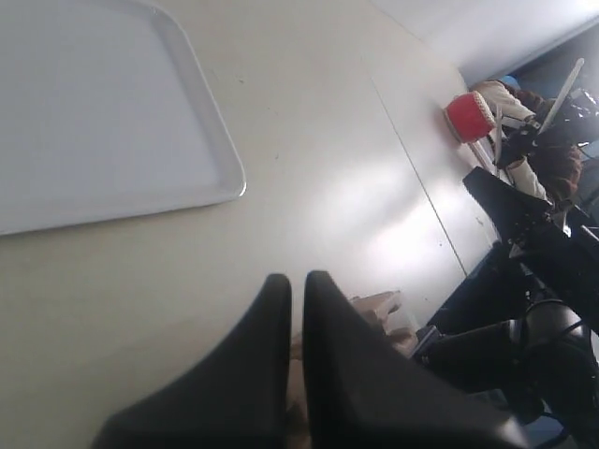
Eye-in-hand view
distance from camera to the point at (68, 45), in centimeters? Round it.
33

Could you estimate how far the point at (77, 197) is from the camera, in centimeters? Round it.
28

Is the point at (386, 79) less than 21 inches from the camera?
Nope

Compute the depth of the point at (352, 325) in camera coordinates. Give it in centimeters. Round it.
9

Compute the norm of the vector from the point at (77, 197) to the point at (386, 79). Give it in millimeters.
755

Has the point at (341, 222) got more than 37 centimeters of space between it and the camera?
Yep

